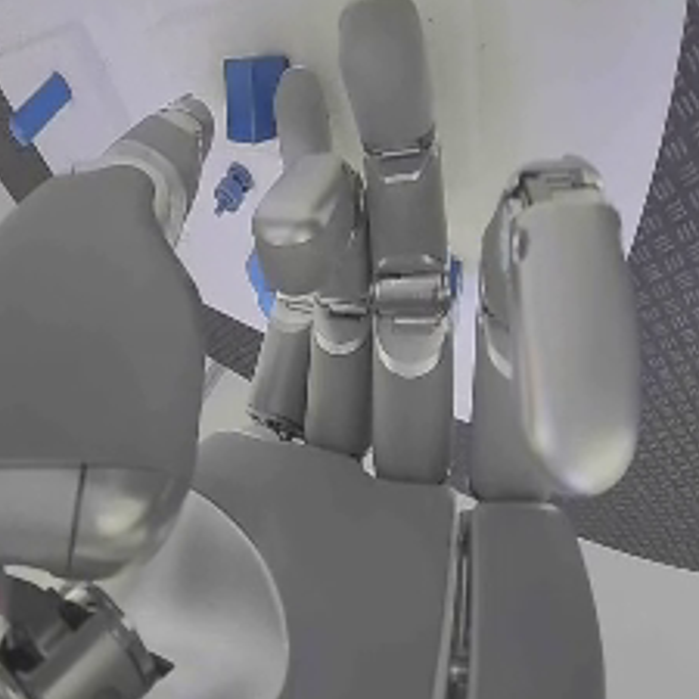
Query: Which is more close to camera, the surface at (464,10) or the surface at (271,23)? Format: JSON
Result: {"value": "surface at (464,10)"}
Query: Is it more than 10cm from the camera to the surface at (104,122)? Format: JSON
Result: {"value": true}
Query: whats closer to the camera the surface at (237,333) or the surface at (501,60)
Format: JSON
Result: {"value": "surface at (501,60)"}
